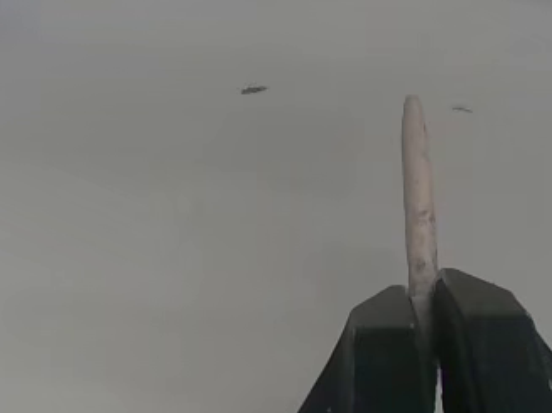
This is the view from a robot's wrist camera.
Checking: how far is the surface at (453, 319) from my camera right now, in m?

about 0.077 meters

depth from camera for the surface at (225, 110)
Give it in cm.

about 20.2 centimeters

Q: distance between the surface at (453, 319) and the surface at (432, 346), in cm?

about 0.9 centimeters

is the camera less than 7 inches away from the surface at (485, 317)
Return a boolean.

true

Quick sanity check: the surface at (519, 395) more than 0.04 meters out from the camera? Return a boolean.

true

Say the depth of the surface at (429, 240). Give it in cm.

about 10.0 centimeters

